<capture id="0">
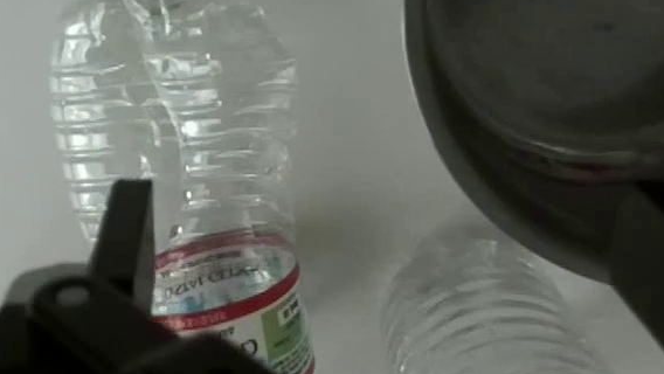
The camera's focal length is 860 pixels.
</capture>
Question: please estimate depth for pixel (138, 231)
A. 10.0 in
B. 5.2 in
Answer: B.

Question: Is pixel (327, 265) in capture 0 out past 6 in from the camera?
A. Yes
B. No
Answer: A.

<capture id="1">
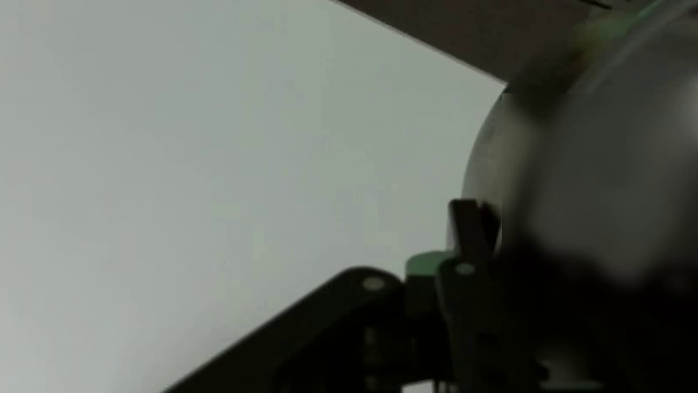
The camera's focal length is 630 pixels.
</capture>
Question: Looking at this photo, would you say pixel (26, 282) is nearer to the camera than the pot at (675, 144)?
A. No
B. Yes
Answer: A.

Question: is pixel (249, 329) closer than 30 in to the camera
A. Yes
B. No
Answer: A.

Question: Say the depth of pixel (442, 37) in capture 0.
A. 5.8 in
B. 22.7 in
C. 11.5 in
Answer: C.

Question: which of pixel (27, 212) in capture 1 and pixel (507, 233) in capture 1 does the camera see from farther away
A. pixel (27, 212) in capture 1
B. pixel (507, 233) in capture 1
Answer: A.

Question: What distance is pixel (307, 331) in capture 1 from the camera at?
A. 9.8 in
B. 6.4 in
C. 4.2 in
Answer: C.

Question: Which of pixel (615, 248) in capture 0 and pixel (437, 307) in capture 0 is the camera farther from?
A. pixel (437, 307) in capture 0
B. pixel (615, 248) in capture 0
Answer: A.

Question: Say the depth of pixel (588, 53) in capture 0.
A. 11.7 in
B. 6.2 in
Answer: A.

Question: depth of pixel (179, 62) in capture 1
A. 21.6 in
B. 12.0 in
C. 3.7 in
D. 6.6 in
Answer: B.

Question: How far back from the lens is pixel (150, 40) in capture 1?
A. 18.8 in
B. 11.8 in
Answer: B.

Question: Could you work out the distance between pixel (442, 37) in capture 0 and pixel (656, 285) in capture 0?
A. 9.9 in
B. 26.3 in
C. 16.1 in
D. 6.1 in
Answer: D.

